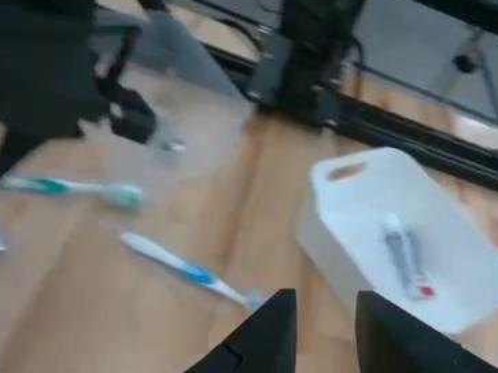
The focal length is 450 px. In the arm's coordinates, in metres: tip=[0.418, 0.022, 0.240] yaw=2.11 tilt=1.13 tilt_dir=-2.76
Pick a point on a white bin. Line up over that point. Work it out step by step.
White bin: at (406, 250)
Going straight down, the gripper lands: below the picture
Gap right in the picture ≈ 0.190 m
Gap up in the picture ≈ 0.247 m
Picture right, in the arm's axes = (cos(yaw), sin(yaw)) = (cos(2.11), sin(2.11)) = (-0.513, 0.858)
Picture up, in the arm's axes = (-sin(yaw), cos(yaw)) = (-0.858, -0.513)
Move = gap right × picture right + gap up × picture up = 0.190 × (-0.513, 0.858) + 0.247 × (-0.858, -0.513) = (-0.309, 0.036) m
New position = tip + move = (0.418, 0.022) + (-0.309, 0.036) = (0.109, 0.058) m
Length of the move = √((-0.309)² + 0.036²) = 0.311 m
Already lined up (within 0.02 m)? 0.311 ≥ 0.02, so no
